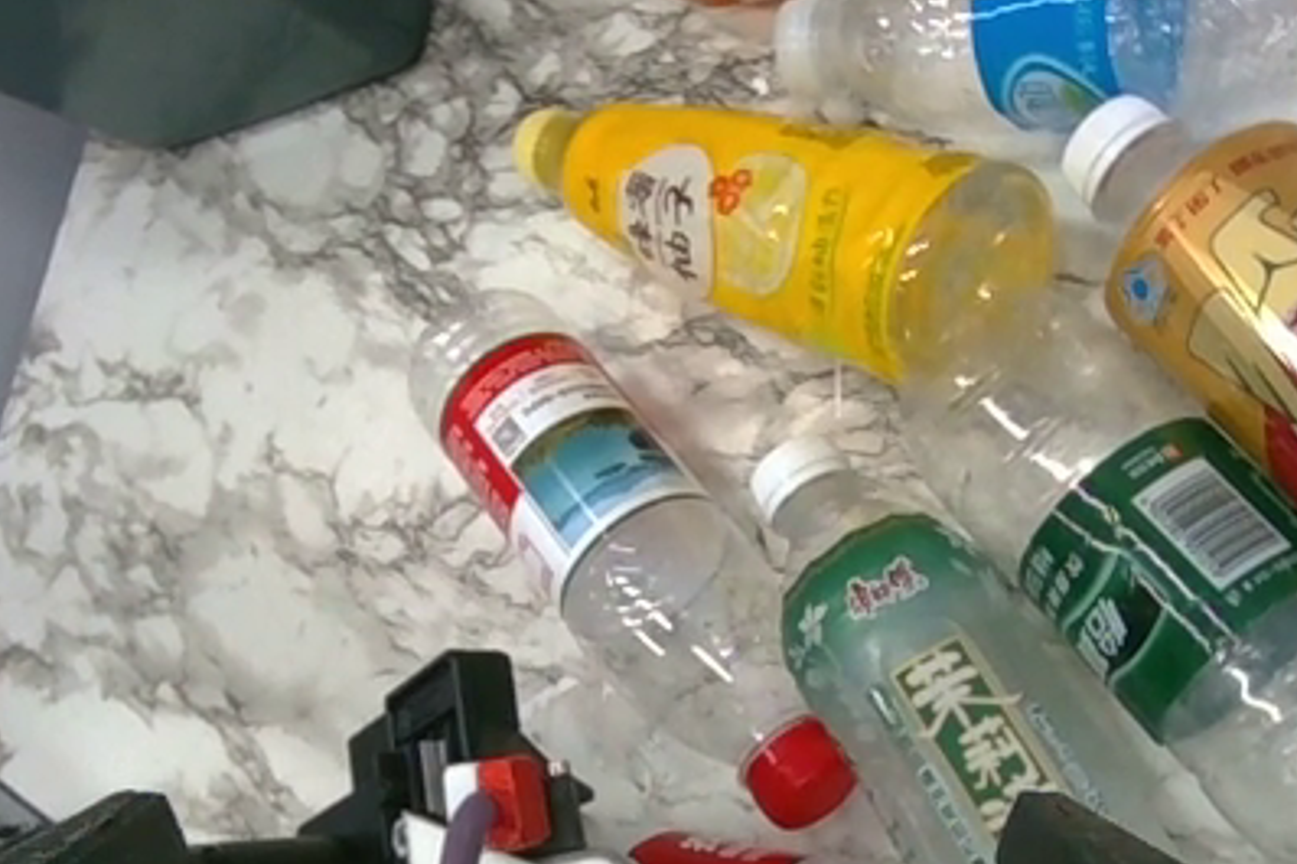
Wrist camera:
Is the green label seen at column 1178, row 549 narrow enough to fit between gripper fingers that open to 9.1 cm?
yes
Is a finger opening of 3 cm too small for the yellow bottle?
yes
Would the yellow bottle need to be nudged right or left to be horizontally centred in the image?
left
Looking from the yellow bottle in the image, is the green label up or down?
down
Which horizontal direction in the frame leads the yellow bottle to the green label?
right
